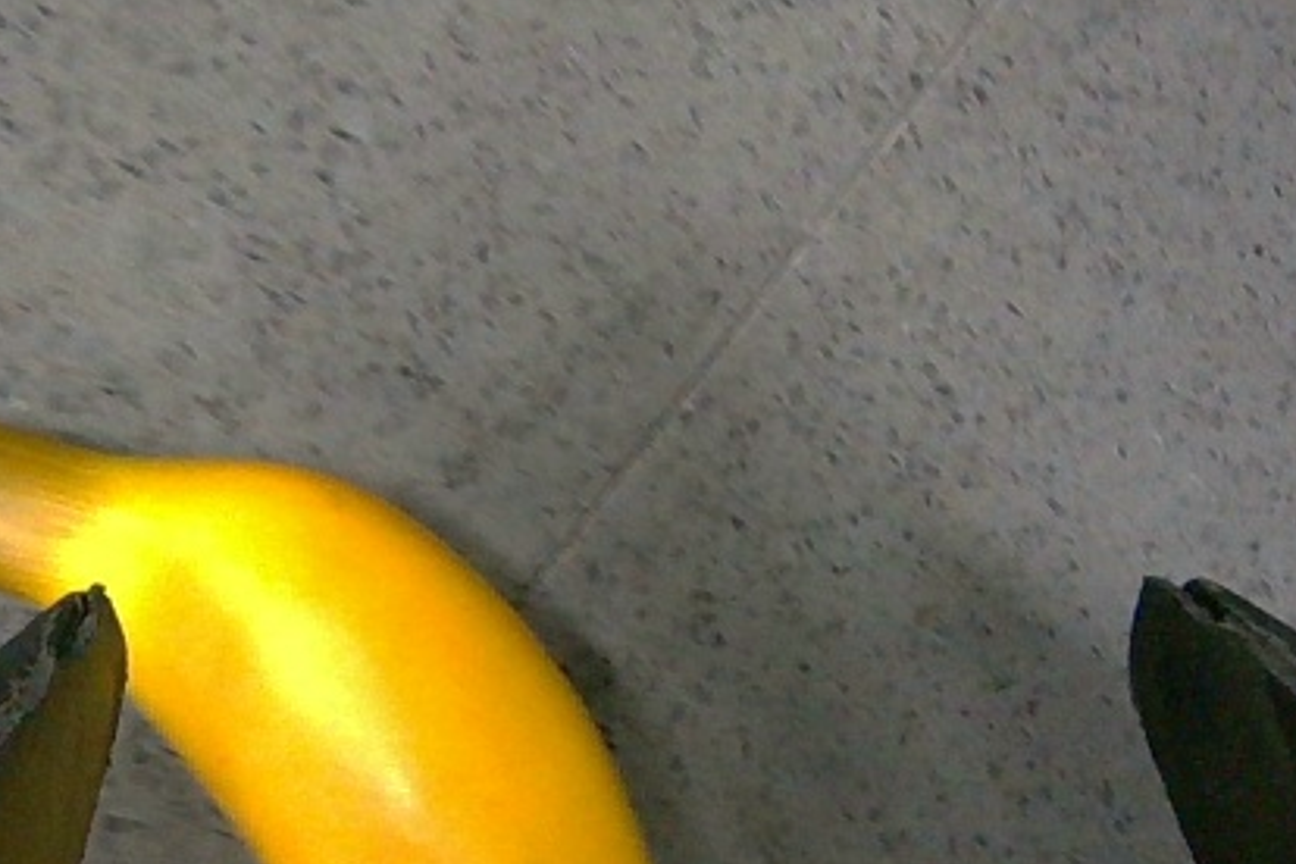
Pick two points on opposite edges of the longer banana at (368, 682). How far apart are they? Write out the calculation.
Physical span ~ 3.4 cm
Endpoints: (226, 812), (480, 580)
Span in pixels = sqrt((480 - 226)**2 + (812 - 580)**2) = 344 px
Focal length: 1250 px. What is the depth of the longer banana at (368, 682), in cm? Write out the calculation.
Depth = focal length * physical span / span in pixels = 1250 * 3.4 / 344 = 12.4 cm
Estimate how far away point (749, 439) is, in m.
0.177
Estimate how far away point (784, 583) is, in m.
0.172
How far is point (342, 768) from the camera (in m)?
0.120
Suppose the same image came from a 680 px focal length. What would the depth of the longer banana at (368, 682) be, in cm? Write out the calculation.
Depth = focal length * physical span / span in pixels = 680 * 3.4 / 344 = 6.7 cm
